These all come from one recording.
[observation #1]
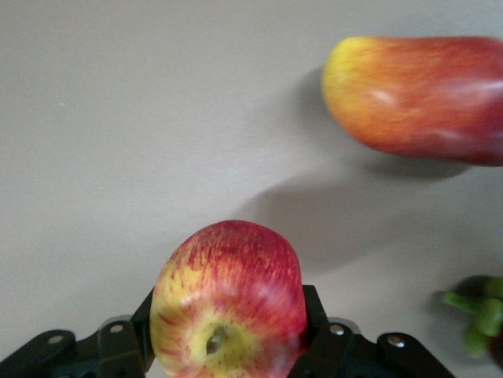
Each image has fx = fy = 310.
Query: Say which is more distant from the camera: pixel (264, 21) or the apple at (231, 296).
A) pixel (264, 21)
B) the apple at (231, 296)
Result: A
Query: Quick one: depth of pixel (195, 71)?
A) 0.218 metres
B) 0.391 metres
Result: A
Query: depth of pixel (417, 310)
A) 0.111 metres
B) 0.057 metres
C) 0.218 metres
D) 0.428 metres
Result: C
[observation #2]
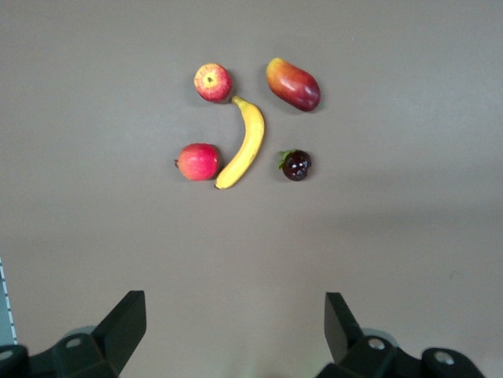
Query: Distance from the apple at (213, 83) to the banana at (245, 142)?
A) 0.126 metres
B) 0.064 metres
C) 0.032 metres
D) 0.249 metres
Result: A
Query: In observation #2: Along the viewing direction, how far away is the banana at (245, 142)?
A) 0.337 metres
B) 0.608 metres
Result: B
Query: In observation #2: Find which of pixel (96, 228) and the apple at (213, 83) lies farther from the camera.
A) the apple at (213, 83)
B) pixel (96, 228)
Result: B
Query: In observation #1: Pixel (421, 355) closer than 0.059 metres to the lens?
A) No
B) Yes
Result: A
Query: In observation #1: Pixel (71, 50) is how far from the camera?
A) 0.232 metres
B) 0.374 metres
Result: A
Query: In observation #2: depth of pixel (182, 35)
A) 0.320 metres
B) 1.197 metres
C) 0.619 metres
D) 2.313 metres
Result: C
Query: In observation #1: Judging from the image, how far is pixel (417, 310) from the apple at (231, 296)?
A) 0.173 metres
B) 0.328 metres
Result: A
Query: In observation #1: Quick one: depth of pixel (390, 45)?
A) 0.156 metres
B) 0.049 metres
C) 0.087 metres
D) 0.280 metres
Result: A
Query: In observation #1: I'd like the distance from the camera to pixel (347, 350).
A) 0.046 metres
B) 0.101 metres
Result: B
